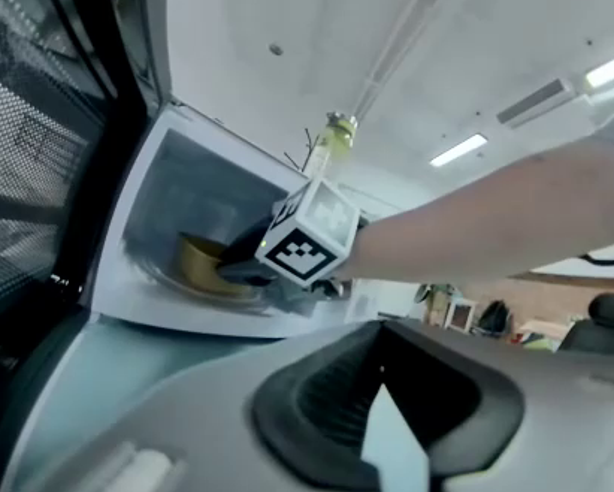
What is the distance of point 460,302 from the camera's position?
3.459 metres

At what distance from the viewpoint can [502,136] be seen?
7.847 ft

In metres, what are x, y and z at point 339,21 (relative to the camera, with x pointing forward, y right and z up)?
(2.064, 0.240, 2.877)

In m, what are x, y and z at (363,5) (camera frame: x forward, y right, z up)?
(1.695, 0.473, 2.797)

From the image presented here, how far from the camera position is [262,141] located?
13.173ft

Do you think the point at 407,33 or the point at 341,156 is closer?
the point at 341,156

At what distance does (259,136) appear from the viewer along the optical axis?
4005 mm

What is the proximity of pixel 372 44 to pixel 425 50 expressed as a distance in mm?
808

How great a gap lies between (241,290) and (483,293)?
4342mm

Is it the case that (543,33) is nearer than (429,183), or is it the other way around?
(543,33)

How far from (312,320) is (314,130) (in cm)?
430.7

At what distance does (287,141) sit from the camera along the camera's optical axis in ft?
13.193

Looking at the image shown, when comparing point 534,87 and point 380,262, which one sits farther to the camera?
point 534,87

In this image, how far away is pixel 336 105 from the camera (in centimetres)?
392.5

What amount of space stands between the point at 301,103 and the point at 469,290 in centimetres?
495.5

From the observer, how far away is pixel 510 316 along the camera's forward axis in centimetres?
256.1

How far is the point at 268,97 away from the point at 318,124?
45.44 inches

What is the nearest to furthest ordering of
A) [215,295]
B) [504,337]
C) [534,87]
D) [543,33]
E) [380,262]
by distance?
[380,262] → [215,295] → [543,33] → [534,87] → [504,337]

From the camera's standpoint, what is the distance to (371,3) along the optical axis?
64.35 inches

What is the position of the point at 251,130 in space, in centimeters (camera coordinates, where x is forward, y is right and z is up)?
(398.5, -112.5, 211.2)

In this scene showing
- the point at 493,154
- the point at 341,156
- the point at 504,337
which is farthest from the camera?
the point at 493,154

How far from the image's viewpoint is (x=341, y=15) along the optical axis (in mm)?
1964

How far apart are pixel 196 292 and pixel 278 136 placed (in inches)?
167.95
